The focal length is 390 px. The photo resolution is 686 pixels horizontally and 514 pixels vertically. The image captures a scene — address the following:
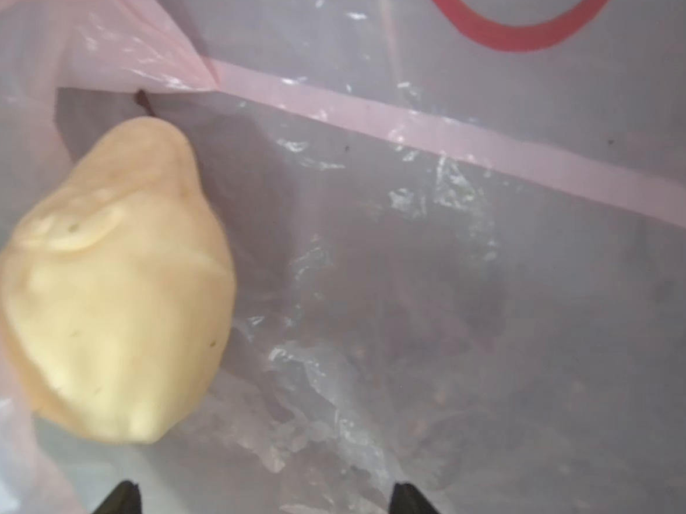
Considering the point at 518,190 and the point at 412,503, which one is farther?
the point at 518,190

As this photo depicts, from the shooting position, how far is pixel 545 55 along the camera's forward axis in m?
0.133

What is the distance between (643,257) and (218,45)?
147 mm

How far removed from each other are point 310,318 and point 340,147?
55mm

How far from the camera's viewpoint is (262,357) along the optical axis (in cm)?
13.8

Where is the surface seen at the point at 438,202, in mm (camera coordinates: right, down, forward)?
(29, -16, 134)

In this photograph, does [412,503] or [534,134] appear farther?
[534,134]

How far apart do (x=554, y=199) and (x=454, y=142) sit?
3.4 centimetres

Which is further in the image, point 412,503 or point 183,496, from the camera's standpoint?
point 183,496

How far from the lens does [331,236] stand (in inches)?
5.33

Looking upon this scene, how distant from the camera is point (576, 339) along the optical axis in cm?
13.5

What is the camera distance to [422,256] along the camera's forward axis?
0.135m

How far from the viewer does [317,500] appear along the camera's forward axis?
139 mm

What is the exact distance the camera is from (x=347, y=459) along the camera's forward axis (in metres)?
0.138

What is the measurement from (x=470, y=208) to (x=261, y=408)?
9.6 centimetres

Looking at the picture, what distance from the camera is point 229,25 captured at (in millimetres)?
133

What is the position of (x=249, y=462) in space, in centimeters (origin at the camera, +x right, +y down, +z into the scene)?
(-3.6, 7.2, 14.0)

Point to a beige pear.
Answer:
[114,302]
